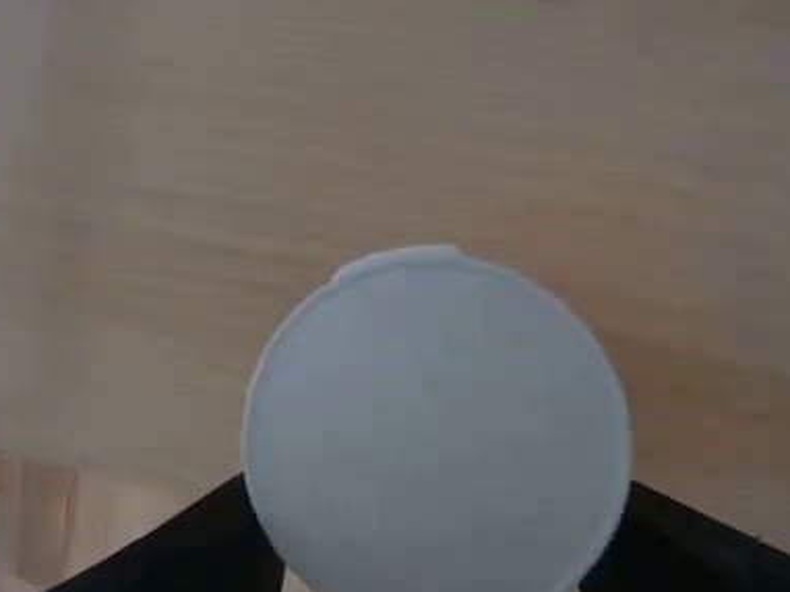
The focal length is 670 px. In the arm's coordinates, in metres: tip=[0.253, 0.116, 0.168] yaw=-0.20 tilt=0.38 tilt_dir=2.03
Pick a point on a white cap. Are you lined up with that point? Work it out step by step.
White cap: pixel (433, 439)
Spot straight below the gripper: (438, 495)
Error right in the picture ≈ 0.005 m
Error up in the picture ≈ 0.014 m
Picture right, in the arm's axes = (cos(yaw), sin(yaw)) = (cos(-0.20), sin(-0.20)) = (0.980, -0.199)
Picture up, in the arm's axes = (-sin(yaw), cos(yaw)) = (0.199, 0.980)
Move = error right * picture right + error up * picture up = 0.005 * (0.980, -0.199) + 0.014 * (0.199, 0.980) = (0.008, 0.013) m
Target = tip + move = (0.253, 0.116) + (0.008, 0.013) = (0.261, 0.129) m
Length of the move = sqrt(0.008^2 + 0.013^2) = 0.015 m
Lined up (within 0.02 m)? 0.015 < 0.02, so yes
